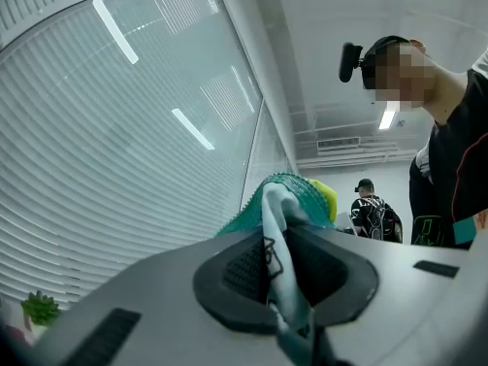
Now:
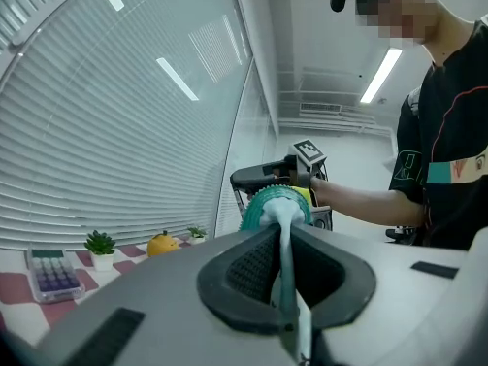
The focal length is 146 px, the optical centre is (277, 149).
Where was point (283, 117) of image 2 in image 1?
[302, 159]
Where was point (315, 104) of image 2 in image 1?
[333, 140]
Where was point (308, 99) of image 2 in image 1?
[324, 136]
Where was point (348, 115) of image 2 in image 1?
[369, 145]
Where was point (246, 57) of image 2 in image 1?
[257, 101]
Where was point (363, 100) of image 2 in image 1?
[381, 127]
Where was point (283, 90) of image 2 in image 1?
[298, 131]
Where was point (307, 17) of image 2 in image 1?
[310, 55]
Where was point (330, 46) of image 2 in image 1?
[337, 79]
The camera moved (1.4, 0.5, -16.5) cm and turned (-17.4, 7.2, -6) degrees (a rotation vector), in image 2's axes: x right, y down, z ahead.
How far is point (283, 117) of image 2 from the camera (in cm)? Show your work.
In image 1: (302, 159)
Lens distortion: small
With the camera's turn undone = (302, 159) rotated by (17.4, -7.2, 6) degrees = (285, 116)
Shift in x = 285 - 283 = 2 px, too small to triangulate
Depth ≈ 324.1 cm
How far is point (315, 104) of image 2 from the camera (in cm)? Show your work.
In image 1: (333, 140)
Lens distortion: small
With the camera's turn undone = (333, 140) rotated by (17.4, -7.2, 6) degrees = (318, 100)
Shift in y = 100 - 104 = -4 px, too small to triangulate
Depth ≈ 290.1 cm
